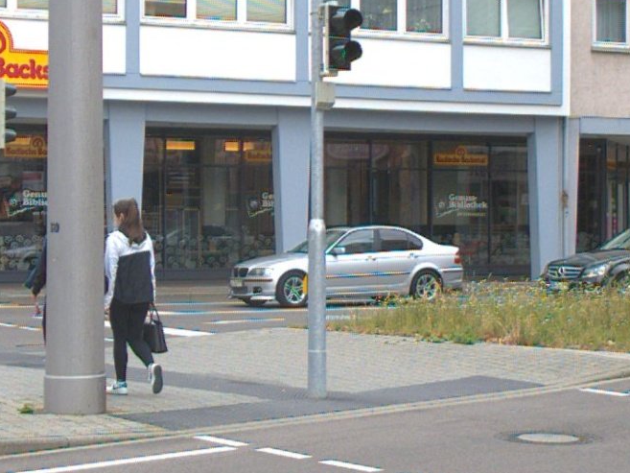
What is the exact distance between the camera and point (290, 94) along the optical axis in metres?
33.4

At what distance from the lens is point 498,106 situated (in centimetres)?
3580

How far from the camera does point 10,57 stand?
30.5 m

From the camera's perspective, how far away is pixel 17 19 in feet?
101

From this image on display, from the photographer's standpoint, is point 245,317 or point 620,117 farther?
point 620,117

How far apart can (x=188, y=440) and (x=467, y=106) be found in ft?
82.2

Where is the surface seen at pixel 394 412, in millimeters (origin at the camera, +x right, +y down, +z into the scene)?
(645, 1363, 12661)

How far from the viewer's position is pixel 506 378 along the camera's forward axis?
15.0 m

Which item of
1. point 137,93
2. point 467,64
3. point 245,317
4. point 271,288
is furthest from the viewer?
point 467,64

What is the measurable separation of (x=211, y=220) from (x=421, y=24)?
279 inches

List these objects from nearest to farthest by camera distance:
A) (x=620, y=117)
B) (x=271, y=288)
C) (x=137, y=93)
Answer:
(x=271, y=288), (x=137, y=93), (x=620, y=117)

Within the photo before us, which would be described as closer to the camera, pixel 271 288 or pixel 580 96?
pixel 271 288

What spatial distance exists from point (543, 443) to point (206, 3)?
22.9 metres

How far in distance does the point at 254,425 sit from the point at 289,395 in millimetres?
1744

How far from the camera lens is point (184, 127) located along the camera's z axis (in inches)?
1409

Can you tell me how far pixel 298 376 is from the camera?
15471 mm

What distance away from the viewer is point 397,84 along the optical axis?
3460 centimetres

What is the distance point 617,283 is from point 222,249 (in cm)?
1637

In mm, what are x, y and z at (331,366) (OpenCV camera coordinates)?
(167, 1278, 16152)

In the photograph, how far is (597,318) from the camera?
17.8m

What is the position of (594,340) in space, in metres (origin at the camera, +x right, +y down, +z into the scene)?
(3.07, 1.09, 17.28)

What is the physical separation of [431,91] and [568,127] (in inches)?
161
